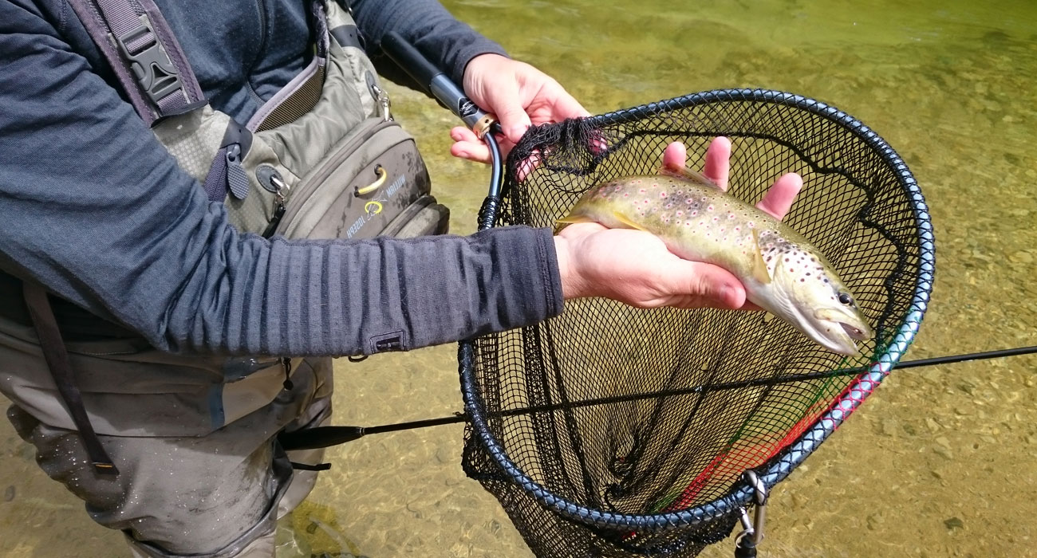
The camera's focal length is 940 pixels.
Prompt: Can you tell how far the net hoop at [819, 426] is from the camera? (Unit: cm) Leave out the unit.
Response: 60.0

Prompt: Distance of the rubber net handle grip at [431, 79] from the lens? (Unit: cm) Leave out the unit.
Response: 85.8

Prompt: what is distance of the brown trout at [732, 249] to the camera
(Unit: cm) Leave out the unit.
Response: 74.9

